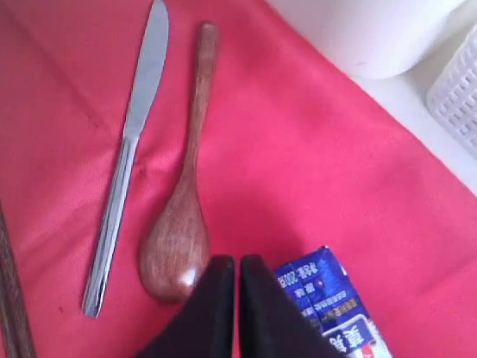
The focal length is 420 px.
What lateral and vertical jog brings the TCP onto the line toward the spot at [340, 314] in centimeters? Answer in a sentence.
Aligning the claw with the spot at [340, 314] in the gripper's own frame takes 4.8 centimetres to the right and 5.4 centimetres down.
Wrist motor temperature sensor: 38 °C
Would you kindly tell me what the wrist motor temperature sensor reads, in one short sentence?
The wrist motor temperature sensor reads 38 °C.
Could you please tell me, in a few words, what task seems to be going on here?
Picking up tabletop items
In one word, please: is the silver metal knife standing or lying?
Lying
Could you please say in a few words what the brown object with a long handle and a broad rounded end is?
A wooden spoon
